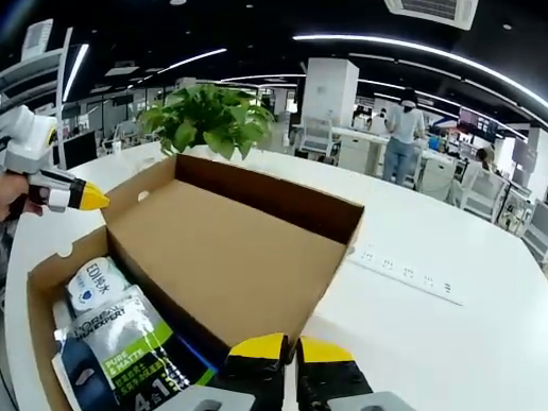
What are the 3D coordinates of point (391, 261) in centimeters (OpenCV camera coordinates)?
(21.3, 9.9, 35.8)

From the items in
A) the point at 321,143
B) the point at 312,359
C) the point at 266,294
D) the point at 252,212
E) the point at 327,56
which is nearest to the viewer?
the point at 312,359

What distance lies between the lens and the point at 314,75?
480.3cm

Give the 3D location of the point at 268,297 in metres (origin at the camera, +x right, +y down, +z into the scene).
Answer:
(-0.005, 0.070, 0.160)

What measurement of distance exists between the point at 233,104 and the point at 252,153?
0.536m

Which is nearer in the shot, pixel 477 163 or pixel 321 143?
pixel 477 163

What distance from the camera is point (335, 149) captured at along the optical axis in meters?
3.100

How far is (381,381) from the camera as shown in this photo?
161mm

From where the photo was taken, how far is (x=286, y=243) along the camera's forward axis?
20.7 cm

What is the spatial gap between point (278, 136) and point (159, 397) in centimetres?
525.8

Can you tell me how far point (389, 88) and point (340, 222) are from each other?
6.755 meters

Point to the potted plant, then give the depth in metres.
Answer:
[208, 117], 0.526 metres

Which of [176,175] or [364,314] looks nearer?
[364,314]

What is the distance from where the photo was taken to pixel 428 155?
236.7cm

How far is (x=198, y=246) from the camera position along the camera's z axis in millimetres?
208

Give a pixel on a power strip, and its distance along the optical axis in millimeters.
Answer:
(408, 271), 334 millimeters

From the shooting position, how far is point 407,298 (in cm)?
27.4

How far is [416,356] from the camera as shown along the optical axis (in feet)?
0.601

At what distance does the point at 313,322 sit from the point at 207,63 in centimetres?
658.4
